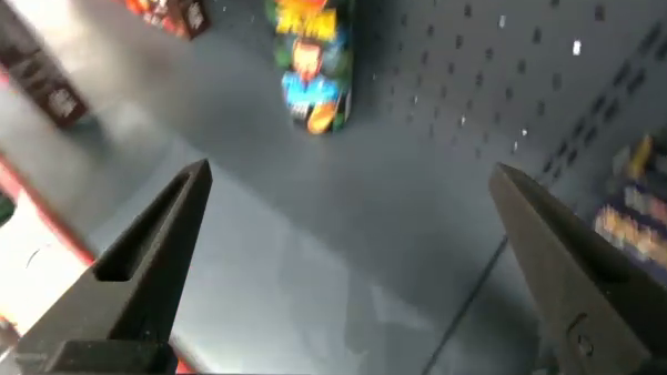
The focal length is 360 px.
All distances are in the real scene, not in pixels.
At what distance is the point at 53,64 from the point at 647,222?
563mm

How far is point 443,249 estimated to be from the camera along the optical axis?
334 mm

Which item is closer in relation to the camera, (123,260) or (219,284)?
(123,260)

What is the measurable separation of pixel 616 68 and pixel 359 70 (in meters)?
0.235

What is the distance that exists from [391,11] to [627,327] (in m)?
0.331

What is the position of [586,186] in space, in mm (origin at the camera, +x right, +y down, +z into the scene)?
(224, -1, 321)

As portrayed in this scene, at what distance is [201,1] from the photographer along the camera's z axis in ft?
1.558

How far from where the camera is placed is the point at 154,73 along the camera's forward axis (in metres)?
0.474

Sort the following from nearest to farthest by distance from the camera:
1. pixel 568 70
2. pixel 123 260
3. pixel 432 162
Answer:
1. pixel 123 260
2. pixel 568 70
3. pixel 432 162

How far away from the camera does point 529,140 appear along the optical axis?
1.116 feet

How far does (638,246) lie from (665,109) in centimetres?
11.4

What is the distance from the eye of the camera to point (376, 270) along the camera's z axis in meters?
0.321

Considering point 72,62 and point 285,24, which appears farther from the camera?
point 72,62

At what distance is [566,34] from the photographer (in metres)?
0.262

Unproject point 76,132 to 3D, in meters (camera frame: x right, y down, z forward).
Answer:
(-0.305, -0.065, 0.417)

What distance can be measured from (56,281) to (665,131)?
0.540 metres

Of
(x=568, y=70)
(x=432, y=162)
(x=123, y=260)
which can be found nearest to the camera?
(x=123, y=260)

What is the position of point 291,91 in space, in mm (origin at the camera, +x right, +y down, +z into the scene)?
(-43, -97, 361)

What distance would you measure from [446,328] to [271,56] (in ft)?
1.286

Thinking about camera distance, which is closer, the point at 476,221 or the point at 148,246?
the point at 148,246

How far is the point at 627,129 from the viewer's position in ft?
0.927

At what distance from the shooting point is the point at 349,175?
0.380 metres

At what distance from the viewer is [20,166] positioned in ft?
1.286
